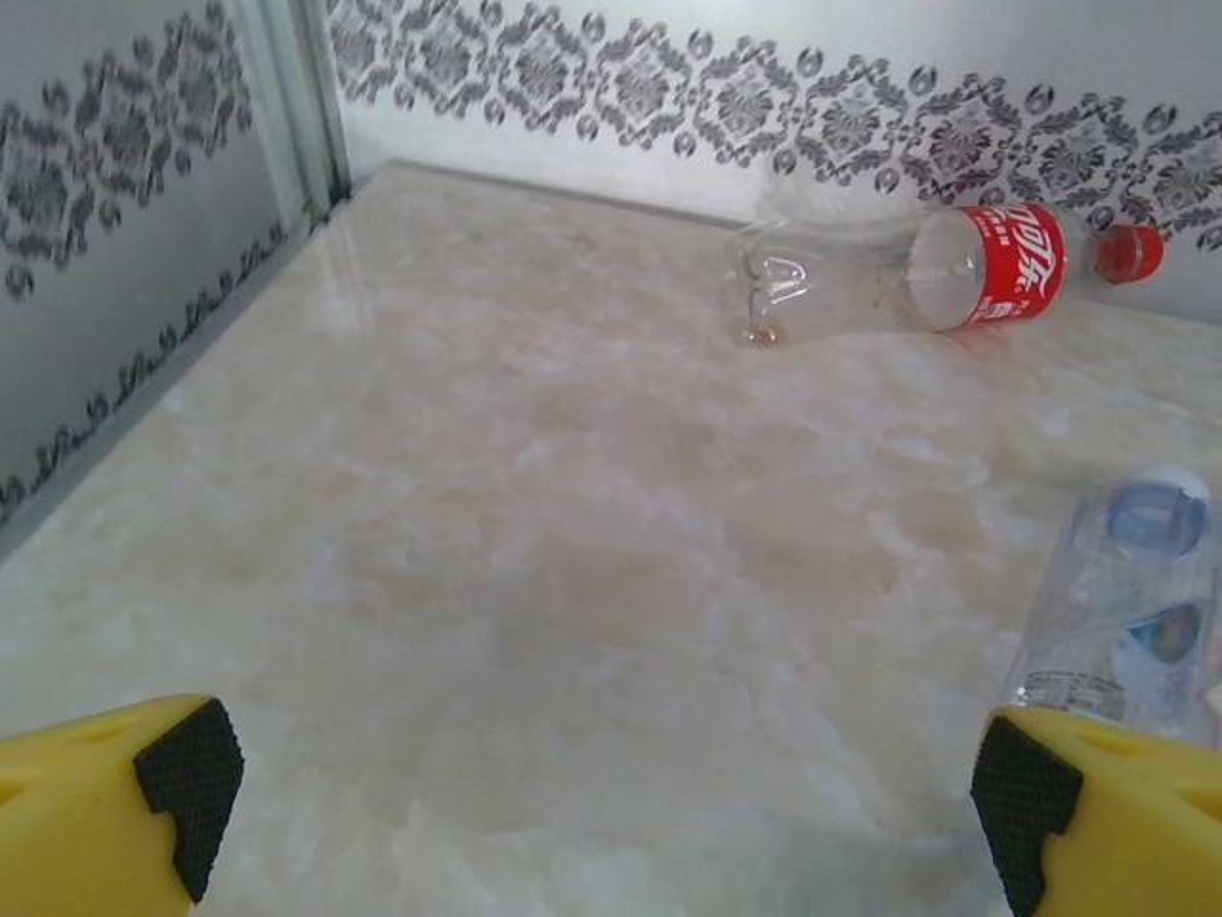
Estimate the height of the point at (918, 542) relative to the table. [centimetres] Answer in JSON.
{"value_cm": 0.0}
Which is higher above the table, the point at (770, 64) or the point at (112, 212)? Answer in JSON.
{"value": "point at (770, 64)"}
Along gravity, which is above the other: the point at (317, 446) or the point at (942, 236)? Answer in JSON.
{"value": "point at (942, 236)"}
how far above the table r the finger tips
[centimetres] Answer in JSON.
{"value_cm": 15.4}
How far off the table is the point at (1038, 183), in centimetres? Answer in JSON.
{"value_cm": 5.5}
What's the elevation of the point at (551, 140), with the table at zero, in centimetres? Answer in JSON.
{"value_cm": 3.1}
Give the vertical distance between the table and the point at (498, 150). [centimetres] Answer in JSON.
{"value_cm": 1.9}
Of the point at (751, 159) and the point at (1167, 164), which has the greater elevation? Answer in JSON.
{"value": "point at (1167, 164)"}
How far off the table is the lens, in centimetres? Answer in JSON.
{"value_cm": 24.7}
